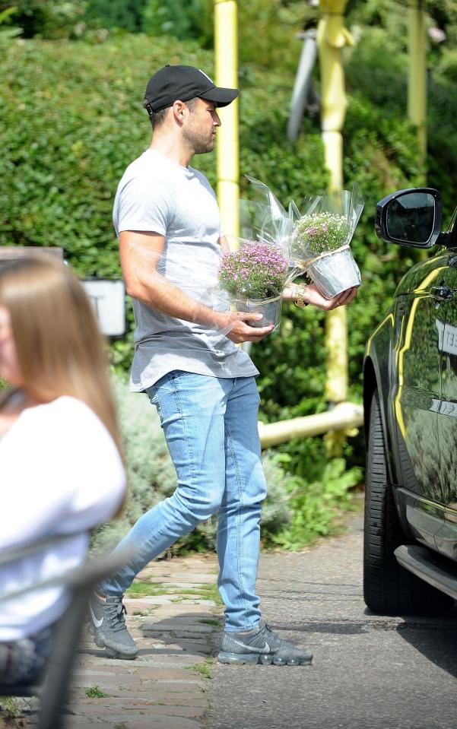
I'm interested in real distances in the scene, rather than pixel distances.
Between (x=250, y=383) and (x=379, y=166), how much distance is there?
28.0ft

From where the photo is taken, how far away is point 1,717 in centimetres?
637

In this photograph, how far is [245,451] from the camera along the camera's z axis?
837cm

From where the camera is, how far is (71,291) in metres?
4.34

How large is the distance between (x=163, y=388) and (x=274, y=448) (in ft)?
23.7

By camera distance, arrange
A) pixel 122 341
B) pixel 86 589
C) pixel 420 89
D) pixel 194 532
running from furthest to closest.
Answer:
pixel 420 89
pixel 122 341
pixel 194 532
pixel 86 589

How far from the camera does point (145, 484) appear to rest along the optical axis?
1161 cm

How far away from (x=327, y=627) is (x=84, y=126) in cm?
602

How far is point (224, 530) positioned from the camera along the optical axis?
8.37 m

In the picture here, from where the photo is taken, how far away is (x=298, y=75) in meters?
16.3

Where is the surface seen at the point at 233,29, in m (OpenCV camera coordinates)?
(0.03, -1.89, 13.23)

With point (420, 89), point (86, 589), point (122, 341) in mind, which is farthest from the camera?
point (420, 89)

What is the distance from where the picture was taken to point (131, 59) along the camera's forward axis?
17.6m

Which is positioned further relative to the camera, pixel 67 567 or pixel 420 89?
pixel 420 89

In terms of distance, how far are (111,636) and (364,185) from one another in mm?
8550

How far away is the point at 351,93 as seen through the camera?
22.0 m

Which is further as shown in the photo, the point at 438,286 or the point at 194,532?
the point at 194,532

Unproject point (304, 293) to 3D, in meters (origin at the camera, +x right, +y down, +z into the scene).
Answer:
(0.27, -0.25, 8.31)

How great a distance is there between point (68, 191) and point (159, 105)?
20.3 ft

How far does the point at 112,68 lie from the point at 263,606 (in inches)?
303

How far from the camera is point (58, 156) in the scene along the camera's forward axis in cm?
1432

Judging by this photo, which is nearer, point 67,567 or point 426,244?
point 67,567

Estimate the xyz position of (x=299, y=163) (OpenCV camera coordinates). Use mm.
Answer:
(471, -1323, 15437)
